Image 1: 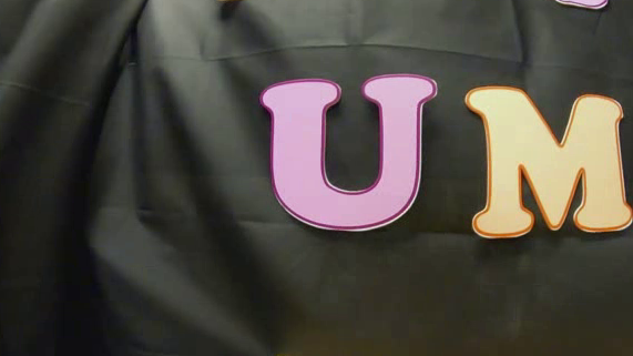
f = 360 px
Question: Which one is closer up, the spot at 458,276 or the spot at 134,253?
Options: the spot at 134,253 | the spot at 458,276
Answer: the spot at 458,276

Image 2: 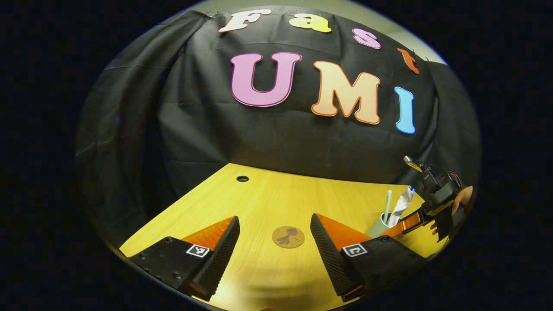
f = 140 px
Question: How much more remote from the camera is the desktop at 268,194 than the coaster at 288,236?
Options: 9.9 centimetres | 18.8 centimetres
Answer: 18.8 centimetres

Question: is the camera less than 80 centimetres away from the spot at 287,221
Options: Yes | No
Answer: Yes

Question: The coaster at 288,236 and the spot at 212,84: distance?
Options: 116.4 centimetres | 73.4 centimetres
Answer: 73.4 centimetres

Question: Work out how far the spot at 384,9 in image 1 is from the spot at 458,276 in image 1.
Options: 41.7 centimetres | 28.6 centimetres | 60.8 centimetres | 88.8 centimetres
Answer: 60.8 centimetres

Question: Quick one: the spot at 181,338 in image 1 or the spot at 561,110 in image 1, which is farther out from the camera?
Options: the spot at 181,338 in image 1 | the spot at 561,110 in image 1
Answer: the spot at 181,338 in image 1

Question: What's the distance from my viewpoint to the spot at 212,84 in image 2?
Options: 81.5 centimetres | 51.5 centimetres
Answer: 51.5 centimetres

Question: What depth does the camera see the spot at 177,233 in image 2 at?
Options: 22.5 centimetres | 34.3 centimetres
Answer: 22.5 centimetres

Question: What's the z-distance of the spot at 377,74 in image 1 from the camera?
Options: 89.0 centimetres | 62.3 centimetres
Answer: 62.3 centimetres

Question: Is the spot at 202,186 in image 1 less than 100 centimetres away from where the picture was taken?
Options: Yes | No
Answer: Yes

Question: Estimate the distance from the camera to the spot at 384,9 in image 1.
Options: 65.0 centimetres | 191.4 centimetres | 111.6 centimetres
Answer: 65.0 centimetres

